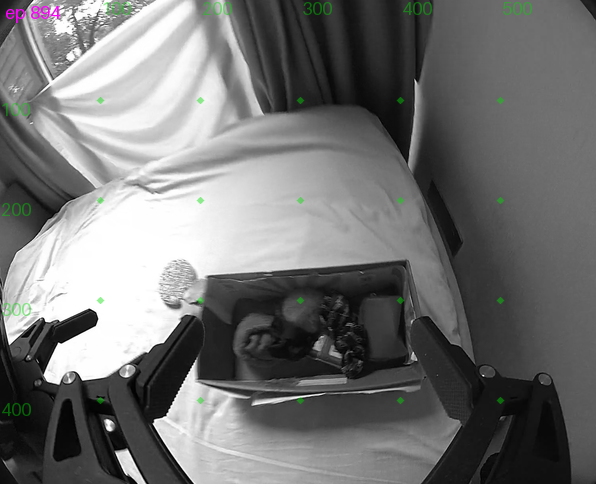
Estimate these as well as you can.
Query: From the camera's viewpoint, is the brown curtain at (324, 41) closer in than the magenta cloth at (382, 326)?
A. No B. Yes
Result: A. No
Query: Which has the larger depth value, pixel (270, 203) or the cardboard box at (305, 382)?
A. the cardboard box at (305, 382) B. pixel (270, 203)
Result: B. pixel (270, 203)
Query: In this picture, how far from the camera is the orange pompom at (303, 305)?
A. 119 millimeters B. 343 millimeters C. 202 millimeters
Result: B. 343 millimeters
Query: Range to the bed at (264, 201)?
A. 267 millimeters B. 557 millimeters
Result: B. 557 millimeters
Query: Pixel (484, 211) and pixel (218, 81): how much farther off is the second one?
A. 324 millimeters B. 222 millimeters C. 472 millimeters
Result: A. 324 millimeters
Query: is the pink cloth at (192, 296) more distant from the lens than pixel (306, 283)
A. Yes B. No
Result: A. Yes
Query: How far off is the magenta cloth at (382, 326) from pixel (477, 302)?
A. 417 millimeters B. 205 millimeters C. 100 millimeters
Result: A. 417 millimeters
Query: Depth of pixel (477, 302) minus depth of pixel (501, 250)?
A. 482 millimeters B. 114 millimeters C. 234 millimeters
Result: B. 114 millimeters
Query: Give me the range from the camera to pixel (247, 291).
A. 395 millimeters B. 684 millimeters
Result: A. 395 millimeters
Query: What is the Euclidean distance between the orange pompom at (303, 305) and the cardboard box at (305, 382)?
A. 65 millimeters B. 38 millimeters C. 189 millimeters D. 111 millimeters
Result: D. 111 millimeters
